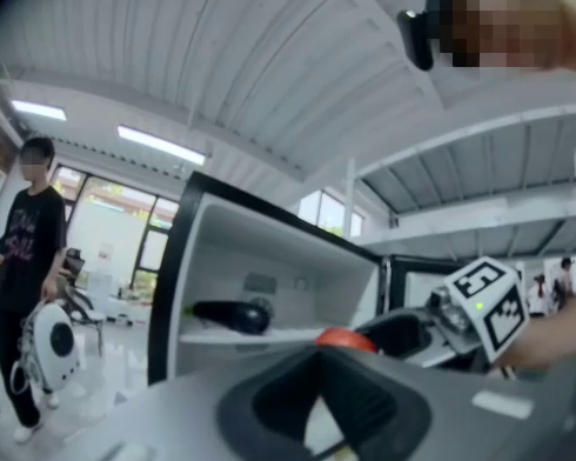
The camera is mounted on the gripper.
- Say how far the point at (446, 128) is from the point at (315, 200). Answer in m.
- 3.94 m
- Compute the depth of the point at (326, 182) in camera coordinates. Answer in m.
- 2.52 m
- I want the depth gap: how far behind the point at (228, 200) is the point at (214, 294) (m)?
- 0.15 m
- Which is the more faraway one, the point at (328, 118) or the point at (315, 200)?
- the point at (315, 200)
